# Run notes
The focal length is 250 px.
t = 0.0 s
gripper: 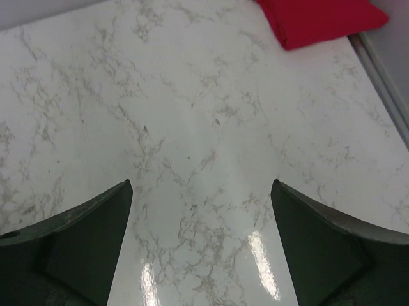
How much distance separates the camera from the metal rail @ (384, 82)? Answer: About 0.437 meters
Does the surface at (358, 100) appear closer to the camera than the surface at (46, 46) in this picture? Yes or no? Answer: Yes
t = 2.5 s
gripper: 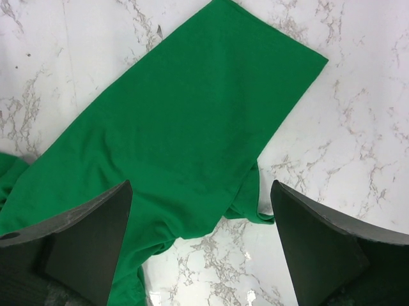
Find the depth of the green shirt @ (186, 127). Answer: About 0.302 meters
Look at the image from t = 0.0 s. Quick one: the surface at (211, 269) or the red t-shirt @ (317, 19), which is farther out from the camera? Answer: The red t-shirt @ (317, 19)
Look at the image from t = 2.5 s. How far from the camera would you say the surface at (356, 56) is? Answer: About 0.281 meters
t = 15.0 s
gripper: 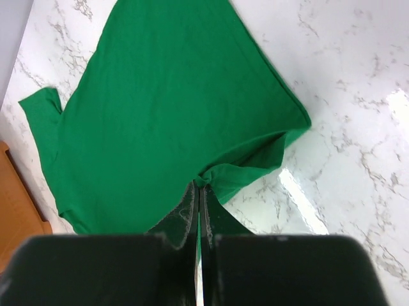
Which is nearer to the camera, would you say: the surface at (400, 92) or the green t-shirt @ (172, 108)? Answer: The surface at (400, 92)
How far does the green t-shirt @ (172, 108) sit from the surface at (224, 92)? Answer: About 0.084 meters
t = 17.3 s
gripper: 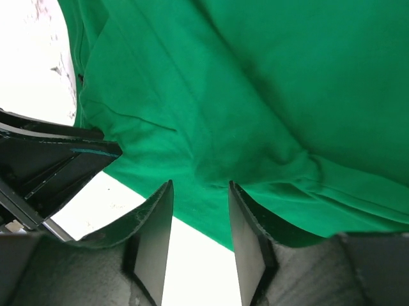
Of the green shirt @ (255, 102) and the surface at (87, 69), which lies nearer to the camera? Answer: The green shirt @ (255, 102)
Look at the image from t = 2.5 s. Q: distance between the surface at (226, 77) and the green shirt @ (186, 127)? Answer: About 0.075 meters
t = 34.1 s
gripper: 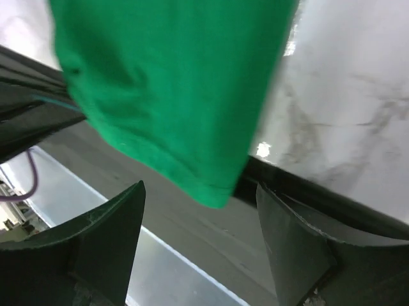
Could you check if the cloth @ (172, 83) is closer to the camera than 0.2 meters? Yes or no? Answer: Yes
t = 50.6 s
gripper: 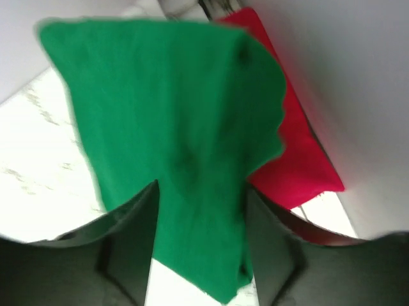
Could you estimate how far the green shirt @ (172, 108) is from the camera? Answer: About 0.165 meters
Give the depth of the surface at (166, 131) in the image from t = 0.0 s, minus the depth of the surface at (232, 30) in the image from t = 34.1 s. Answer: 0.339 meters
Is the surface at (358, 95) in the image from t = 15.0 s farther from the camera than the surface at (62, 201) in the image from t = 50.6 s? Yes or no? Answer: No
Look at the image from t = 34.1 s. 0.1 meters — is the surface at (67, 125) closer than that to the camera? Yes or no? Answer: No
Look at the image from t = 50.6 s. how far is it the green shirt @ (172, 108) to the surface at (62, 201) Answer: About 0.231 meters
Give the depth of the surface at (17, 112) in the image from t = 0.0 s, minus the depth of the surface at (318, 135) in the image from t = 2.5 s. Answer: 0.179 meters
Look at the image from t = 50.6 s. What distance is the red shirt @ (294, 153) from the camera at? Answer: About 0.222 meters
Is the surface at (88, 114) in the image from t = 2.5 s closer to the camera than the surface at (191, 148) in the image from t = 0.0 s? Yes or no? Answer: Yes
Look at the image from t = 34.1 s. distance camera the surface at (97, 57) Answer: About 0.141 meters
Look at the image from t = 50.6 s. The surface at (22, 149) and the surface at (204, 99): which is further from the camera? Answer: The surface at (22, 149)
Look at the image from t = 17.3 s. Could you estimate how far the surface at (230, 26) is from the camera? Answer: About 0.136 meters
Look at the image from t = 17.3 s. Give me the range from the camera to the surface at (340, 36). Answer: About 0.114 meters
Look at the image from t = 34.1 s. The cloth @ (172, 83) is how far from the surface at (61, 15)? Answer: About 0.074 meters
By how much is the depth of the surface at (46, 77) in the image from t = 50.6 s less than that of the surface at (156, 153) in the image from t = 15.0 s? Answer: 0.078 meters
